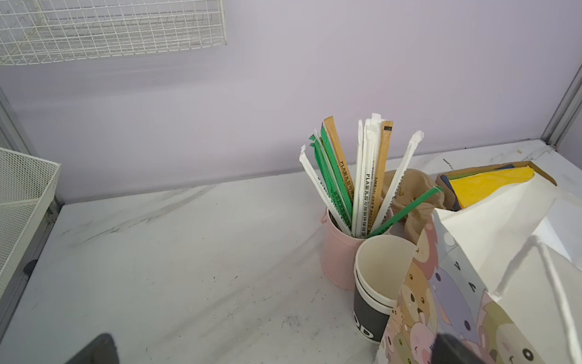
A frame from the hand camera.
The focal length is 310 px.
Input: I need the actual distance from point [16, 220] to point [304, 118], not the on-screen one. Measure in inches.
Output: 19.6 inches.
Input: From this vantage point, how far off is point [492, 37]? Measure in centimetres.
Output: 63.6 centimetres.
